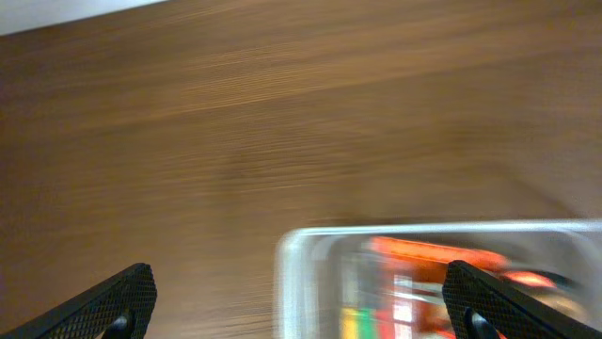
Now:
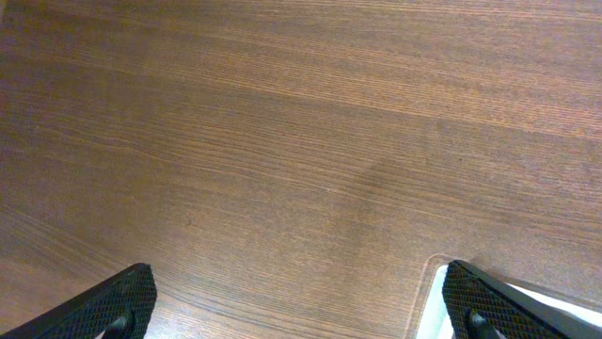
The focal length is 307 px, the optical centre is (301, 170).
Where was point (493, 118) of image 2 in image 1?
[317, 83]
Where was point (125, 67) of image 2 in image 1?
out of view
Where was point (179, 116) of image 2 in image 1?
[49, 172]
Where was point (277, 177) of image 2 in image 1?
[151, 198]
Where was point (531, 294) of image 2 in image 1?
[394, 228]
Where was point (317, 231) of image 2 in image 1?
[198, 235]
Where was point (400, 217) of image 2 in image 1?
[265, 199]
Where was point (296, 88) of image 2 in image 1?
[145, 113]
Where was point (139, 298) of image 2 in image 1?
on the gripper
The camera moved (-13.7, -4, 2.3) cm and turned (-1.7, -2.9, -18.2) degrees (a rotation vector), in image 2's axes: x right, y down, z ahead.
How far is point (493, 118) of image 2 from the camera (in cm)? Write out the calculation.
Match in image 1: (317, 83)
Lens distortion: small
Without the rotation = (317, 83) rotated by (1.7, 2.9, 18.2) degrees = (361, 85)
Parallax in x = 361 − 493 = -132 px
Pixels from centre = 361 − 301 = 60 px
Depth = (focal length × move right − pixels from centre × move ahead) / parallax = (307 × (-13.7) − 60 × 2.3) / (-132) = (-4205.9 − 138) / (-132) = -4343.9 / (-132) = 32.9 cm
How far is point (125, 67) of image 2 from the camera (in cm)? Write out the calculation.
Match in image 1: out of view, so can't triangulate
Estimated depth ≈ 40.8 cm
